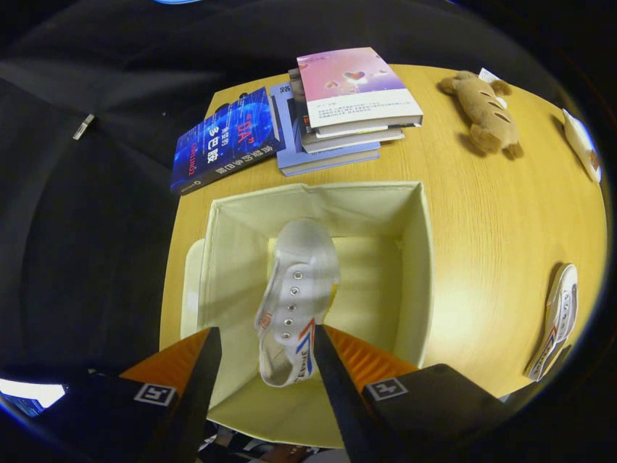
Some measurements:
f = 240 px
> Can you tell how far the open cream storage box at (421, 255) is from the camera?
Approximately 185 mm
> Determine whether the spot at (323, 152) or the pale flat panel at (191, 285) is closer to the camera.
The spot at (323, 152)
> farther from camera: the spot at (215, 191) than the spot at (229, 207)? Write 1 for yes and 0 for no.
1
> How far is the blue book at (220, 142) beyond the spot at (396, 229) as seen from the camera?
Approximately 115 mm
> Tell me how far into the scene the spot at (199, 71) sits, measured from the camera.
Approximately 485 mm
